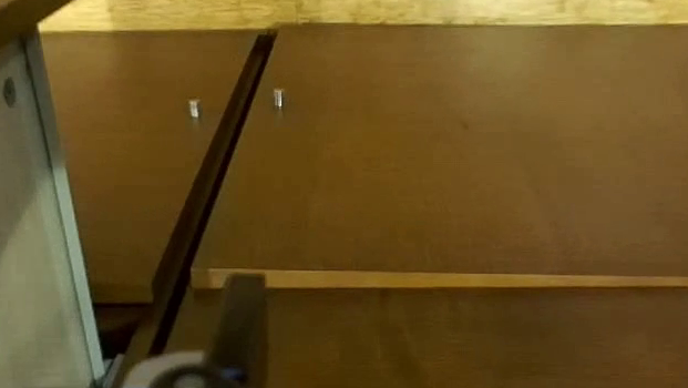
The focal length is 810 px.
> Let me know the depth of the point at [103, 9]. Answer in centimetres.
Roughly 122.3 cm
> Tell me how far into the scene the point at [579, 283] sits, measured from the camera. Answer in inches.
Roughly 22.3 in
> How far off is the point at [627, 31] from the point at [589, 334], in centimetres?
Roughly 78.5 cm
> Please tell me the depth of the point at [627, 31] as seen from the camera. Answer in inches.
Roughly 46.8 in
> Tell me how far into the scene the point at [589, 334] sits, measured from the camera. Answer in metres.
Roughly 0.519 m
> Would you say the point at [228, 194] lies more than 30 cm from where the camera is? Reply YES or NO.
YES
